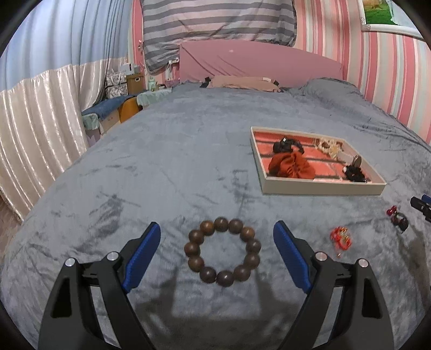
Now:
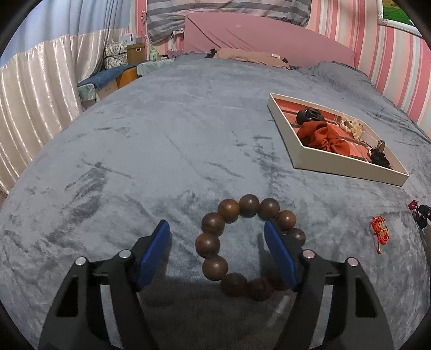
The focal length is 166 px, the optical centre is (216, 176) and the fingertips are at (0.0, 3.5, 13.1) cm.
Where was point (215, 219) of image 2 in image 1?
[197, 233]
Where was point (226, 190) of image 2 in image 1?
[207, 214]
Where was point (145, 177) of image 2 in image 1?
[150, 205]
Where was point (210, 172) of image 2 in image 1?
[196, 201]
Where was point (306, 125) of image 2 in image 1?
[274, 157]
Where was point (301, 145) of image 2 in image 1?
[265, 177]
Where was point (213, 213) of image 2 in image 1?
[196, 230]
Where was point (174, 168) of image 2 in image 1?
[171, 199]
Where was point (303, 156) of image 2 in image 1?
[267, 185]
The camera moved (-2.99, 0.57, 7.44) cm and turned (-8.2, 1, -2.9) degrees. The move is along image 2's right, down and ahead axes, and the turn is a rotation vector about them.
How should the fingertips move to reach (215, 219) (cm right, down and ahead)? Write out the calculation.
In image 1: (197, 233)
Lens distortion: too large to triangulate
Depth by eye ≈ 13.3 cm
Right of the camera = (x - centre x) × depth / focal length = (215 - 216) × 13.3 / 166 = -0.1 cm
Down from the camera = (y - centre y) × depth / focal length = (219 - 176) × 13.3 / 166 = 3.4 cm
Offset = (right, down, depth) - fingertips = (-0.1, 3.4, 13.3) - (0.0, 3.5, 13.1) = (-0.1, -0.1, 0.2) cm
If I closed now, would that point be between the fingertips? yes
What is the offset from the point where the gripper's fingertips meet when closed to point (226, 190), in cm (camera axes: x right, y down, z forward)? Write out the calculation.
In image 1: (207, 214)
Lens distortion: small
Corrected for the turn = (207, 214) rotated by (8.2, -1, 2.9) degrees = (203, 189)
Shift in x = 203 - 226 = -23 px
Pixels from centre = 203 - 216 = -13 px
Depth = (focal length × move right - pixels from centre × move ahead) / shift = (166 × (-2.99) - (-13) × 7.44) / (-23) = (-496.34 - (-96.72)) / (-23) = -399.62 / (-23) = 17.4 cm
Right of the camera = (x - centre x) × depth / focal length = (226 - 216) × 17.4 / 166 = 1.0 cm
Down from the camera = (y - centre y) × depth / focal length = (190 - 176) × 17.4 / 166 = 1.5 cm
Offset = (right, down, depth) - fingertips = (1.0, 1.5, 17.4) - (0.0, 3.5, 13.1) = (1.0, -2.0, 4.3) cm
If I closed now, would that point be between the fingertips? no
